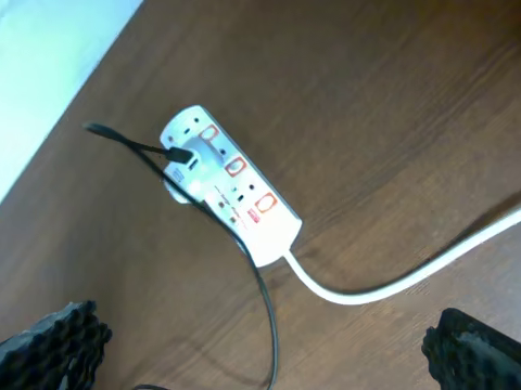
Measured at the fingertips, my distance to the socket at (236, 186) is 29.6 centimetres.
